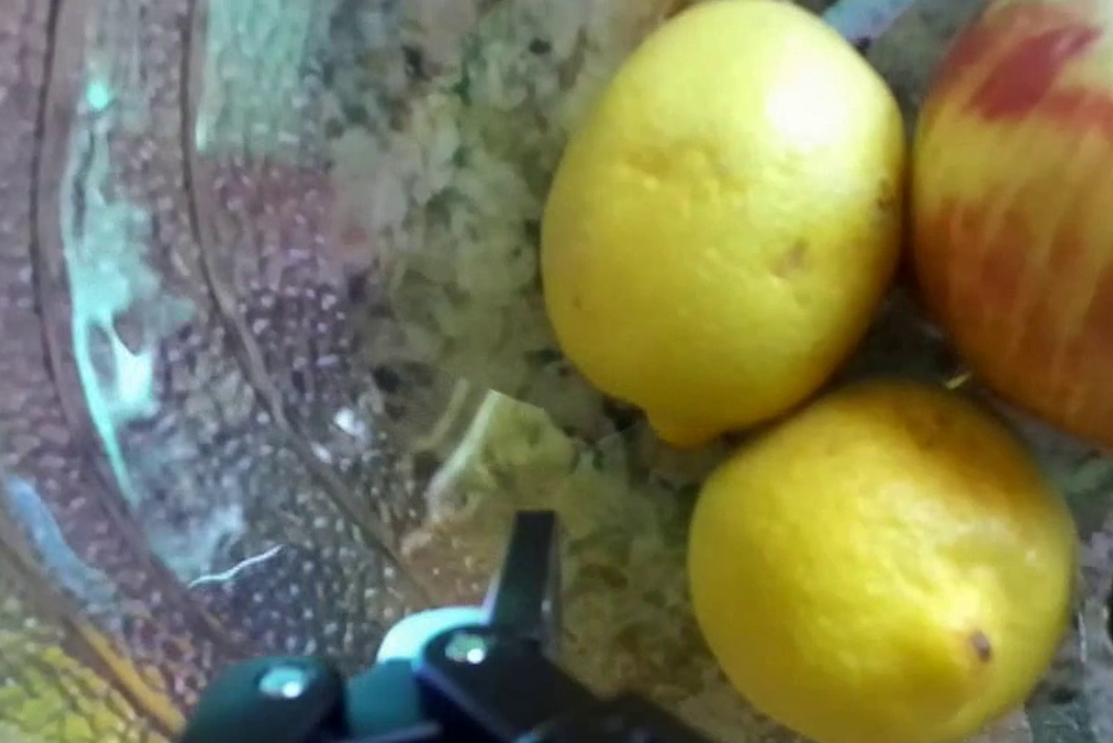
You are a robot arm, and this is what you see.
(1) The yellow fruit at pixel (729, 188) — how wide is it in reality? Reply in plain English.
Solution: It's about 5.3 cm across.
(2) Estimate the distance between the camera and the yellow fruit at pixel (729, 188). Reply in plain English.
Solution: Its depth is about 14.4 cm.
